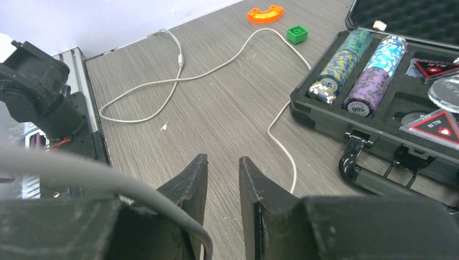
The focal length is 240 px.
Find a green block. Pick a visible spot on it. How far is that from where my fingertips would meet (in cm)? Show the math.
Where the fingertips would meet: at (221, 161), depth ≈ 14.9 cm
Green block: at (297, 32), depth ≈ 49.2 cm
Forward = object depth - fingertip depth = 49.2 - 14.9 = 34.3 cm
Right of the fingertips ≈ 15.2 cm
Down from the fingertips ≈ -22.9 cm
Distance = √(forward² + right² + down²) = √(34.3² + 15.2² + (-22.9)²) = 44.0 cm
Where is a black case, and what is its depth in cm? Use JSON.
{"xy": [421, 20], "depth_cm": 38.3}
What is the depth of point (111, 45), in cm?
65.7
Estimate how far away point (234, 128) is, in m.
0.382
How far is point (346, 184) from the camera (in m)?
0.300
